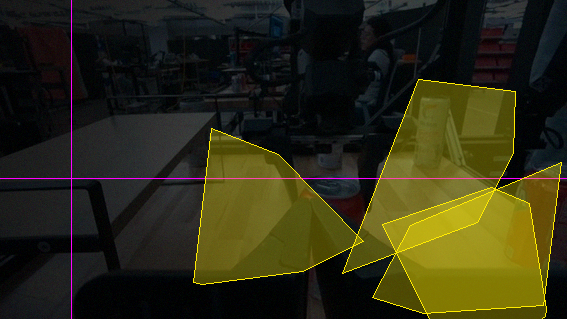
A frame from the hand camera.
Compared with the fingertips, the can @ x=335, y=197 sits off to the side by 4 cm to the right.
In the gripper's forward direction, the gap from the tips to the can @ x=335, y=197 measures 14 cm.
